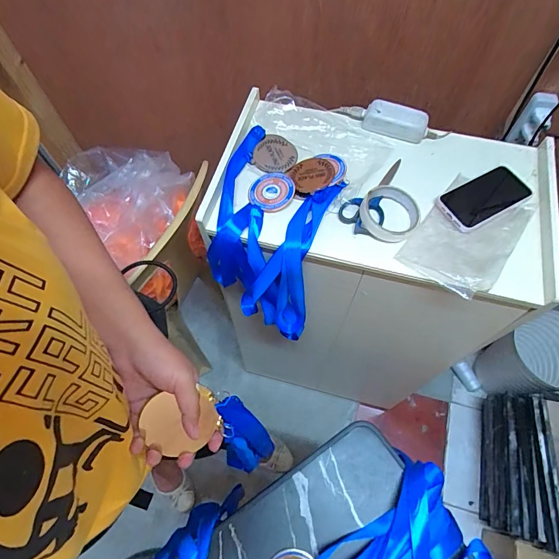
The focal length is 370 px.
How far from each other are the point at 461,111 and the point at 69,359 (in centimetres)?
88.6

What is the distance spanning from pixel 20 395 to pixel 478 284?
0.51 metres

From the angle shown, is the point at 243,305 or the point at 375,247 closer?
the point at 375,247

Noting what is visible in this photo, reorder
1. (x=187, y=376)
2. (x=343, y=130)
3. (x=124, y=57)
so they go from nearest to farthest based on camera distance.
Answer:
(x=187, y=376) → (x=343, y=130) → (x=124, y=57)

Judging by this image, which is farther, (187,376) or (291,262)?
(291,262)

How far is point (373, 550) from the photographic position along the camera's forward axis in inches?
18.95

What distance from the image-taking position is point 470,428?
120.6 cm

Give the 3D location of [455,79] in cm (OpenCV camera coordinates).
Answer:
(36.7, -41.8, 78.0)

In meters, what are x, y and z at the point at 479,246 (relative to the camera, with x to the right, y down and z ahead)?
(0.289, -0.048, 0.540)

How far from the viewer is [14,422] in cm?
22.5

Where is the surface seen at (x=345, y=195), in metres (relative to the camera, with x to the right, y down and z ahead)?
(0.104, -0.133, 0.594)

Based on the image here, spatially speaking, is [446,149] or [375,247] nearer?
[375,247]

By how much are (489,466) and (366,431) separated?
2.503 ft

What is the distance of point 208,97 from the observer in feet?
3.42

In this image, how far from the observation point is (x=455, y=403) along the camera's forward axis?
1.24 metres

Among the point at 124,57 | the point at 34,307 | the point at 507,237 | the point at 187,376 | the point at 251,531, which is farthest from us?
the point at 124,57

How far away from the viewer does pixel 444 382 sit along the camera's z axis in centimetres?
126.4

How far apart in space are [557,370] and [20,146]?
49.45 inches

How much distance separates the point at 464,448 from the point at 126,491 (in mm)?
1117

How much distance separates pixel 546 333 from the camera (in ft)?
3.44

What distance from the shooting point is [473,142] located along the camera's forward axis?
0.67m

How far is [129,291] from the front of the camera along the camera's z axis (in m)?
0.39

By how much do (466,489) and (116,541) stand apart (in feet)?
3.41
